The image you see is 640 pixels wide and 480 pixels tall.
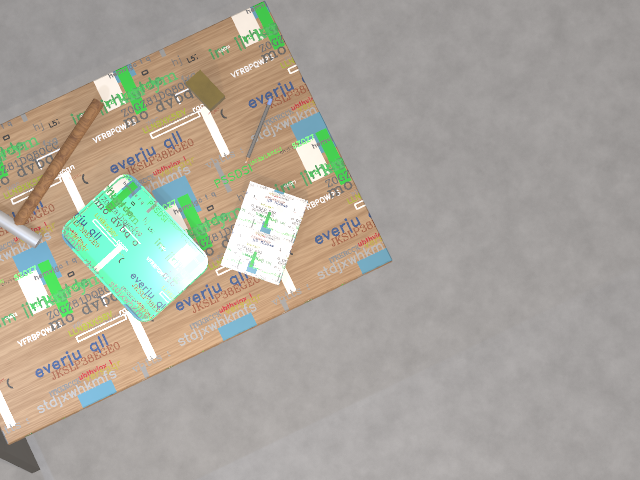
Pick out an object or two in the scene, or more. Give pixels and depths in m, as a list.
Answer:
- book [264,233]: 4.841 m
- pencil [259,129]: 4.876 m

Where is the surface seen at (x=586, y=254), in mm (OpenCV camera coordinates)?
(599, 33, 5530)

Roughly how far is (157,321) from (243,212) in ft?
0.895

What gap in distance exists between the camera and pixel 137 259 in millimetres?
4840

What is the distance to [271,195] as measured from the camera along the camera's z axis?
485.2 centimetres

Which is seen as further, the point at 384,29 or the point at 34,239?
the point at 384,29

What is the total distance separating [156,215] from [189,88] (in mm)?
261

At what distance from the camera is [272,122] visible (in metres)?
4.886

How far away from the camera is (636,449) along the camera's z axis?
546.8 centimetres

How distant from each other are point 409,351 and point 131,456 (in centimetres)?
66.1

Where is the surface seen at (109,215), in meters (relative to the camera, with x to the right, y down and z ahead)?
(-0.415, -0.048, 4.852)

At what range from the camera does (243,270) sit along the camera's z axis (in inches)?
190.17

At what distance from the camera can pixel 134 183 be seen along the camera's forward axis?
4.862 meters

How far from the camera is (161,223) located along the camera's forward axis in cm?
485.1

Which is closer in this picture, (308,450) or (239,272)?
(239,272)

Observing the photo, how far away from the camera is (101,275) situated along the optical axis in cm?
483.5

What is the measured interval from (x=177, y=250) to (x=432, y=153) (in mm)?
920

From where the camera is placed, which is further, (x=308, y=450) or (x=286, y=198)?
(x=308, y=450)
